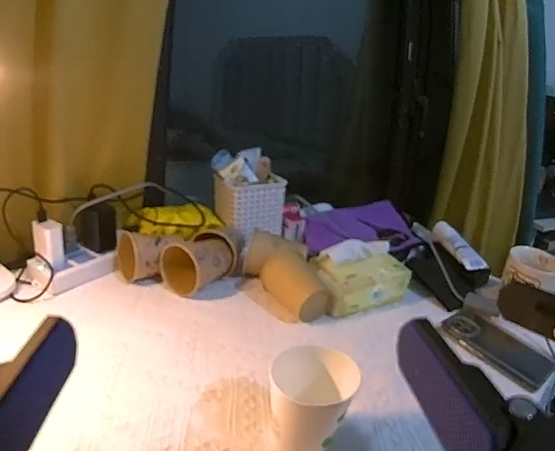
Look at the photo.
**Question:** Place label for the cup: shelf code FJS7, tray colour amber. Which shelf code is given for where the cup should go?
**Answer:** The cup should go to shelf code FJS7.

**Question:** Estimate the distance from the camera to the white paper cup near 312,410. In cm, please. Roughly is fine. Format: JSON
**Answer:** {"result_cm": 26}

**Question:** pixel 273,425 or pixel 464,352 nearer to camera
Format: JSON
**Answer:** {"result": "pixel 273,425"}

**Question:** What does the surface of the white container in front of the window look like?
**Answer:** It has a woven, basket-like texture with a grid of small holes.

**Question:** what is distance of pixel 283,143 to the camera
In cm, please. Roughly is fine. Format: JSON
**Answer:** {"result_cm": 96}

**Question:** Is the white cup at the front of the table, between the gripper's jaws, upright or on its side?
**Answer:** The white cup is standing upright.

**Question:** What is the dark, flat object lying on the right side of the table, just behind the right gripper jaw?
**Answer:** A smartphone

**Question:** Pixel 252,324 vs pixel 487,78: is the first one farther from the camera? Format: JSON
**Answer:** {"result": false}

